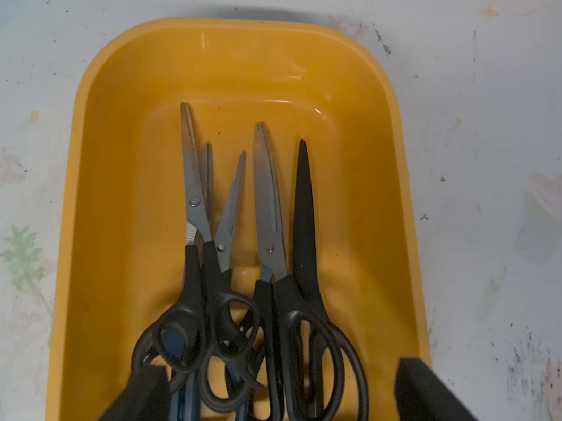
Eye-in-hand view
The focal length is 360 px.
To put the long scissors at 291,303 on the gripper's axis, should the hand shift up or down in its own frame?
down
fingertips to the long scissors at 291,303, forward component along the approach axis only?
0.091 metres
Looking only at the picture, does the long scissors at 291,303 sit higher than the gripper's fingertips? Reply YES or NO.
YES
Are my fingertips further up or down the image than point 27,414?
up
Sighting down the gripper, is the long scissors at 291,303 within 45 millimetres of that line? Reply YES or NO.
NO
